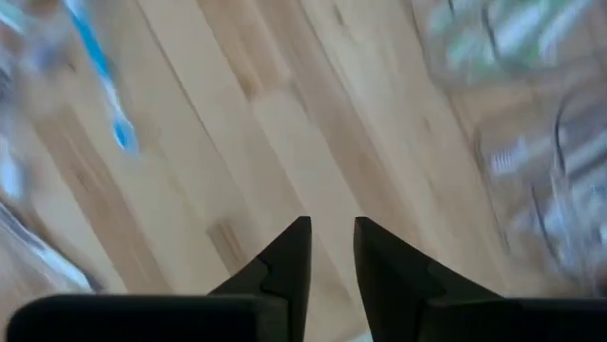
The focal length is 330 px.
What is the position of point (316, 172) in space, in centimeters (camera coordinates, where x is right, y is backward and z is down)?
(1.1, -28.6, 0.1)

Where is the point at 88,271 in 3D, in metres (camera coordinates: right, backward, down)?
(-0.193, -0.287, 0.090)

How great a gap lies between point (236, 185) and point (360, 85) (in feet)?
0.455

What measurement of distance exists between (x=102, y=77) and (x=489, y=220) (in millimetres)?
362

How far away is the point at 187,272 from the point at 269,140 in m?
0.139

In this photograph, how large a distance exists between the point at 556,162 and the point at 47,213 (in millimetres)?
449

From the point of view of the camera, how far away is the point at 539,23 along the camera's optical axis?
0.279m

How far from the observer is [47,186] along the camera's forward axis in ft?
0.927

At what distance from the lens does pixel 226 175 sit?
285 mm

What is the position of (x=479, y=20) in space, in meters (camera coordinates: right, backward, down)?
(0.151, -0.278, -0.129)

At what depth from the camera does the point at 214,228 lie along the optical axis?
28.7 cm

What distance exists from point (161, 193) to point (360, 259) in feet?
0.773

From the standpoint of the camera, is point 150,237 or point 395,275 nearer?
point 395,275

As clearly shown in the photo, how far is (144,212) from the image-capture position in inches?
11.24

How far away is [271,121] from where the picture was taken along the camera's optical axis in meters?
0.283

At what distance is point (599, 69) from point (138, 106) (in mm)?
401

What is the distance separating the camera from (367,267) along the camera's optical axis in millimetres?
89

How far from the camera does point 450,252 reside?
0.292 meters

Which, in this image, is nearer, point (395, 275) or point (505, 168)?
point (395, 275)

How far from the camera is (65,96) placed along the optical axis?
0.279 meters
